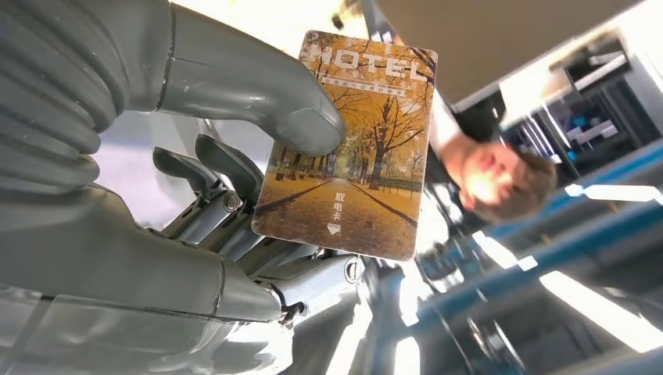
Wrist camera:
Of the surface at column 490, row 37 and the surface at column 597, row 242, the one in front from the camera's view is the surface at column 490, row 37.
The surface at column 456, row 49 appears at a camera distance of 14 inches.
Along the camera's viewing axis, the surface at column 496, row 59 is 14 inches out.
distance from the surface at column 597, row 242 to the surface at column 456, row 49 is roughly 183 inches
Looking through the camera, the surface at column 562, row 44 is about 13 inches away.
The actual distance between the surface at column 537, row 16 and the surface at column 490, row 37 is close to 2 inches.
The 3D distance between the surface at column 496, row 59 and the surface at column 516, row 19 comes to 2 inches.
